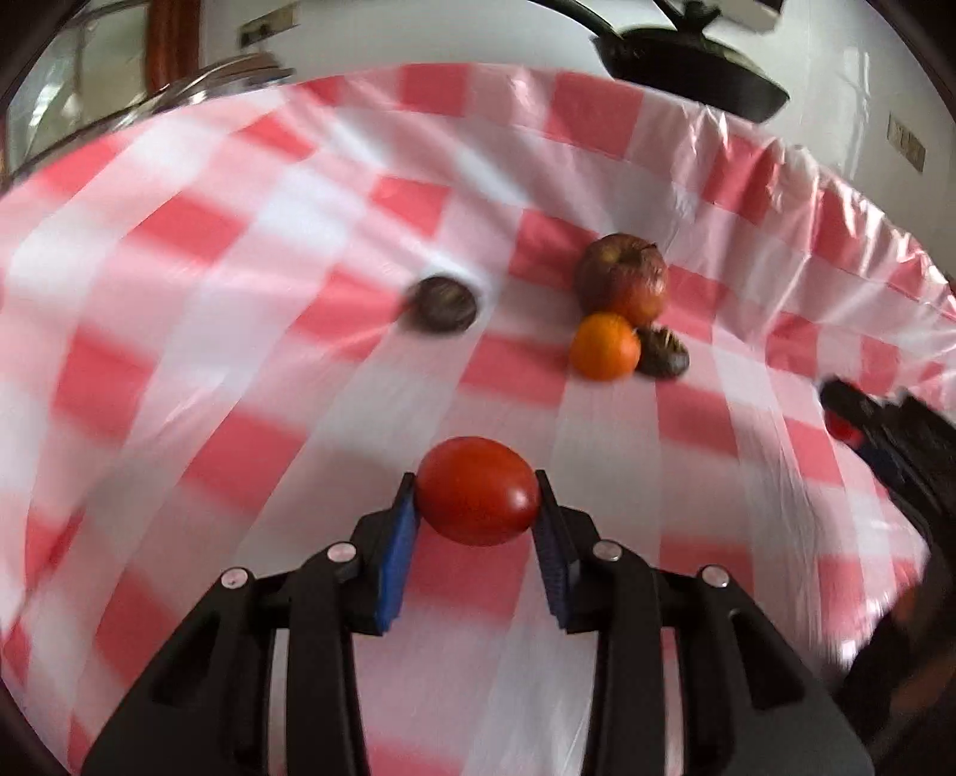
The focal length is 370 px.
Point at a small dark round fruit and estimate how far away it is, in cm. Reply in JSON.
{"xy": [443, 302], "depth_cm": 21.2}
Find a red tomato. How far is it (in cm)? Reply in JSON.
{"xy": [476, 491], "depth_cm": 10.1}
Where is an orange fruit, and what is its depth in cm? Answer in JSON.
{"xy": [605, 348], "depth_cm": 19.0}
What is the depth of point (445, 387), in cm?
19.5
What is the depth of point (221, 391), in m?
0.163
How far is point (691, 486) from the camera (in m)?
0.156
